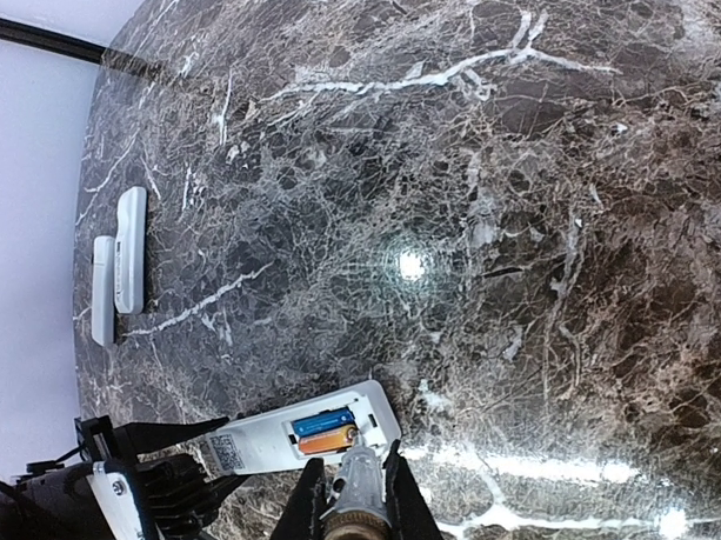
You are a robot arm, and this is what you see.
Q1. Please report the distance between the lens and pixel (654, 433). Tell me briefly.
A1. Around 4.8 inches.

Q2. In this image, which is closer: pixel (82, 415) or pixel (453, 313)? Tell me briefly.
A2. I'd say pixel (453, 313).

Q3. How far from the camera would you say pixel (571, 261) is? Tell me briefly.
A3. 5.9 inches from the camera.

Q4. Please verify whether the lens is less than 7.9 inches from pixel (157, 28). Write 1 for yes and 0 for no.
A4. 0

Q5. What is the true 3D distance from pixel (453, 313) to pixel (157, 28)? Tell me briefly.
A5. roughly 20.7 inches

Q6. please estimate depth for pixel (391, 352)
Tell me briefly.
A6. Around 7.8 inches.

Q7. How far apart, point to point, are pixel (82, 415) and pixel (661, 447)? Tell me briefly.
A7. It's about 29.5 inches.

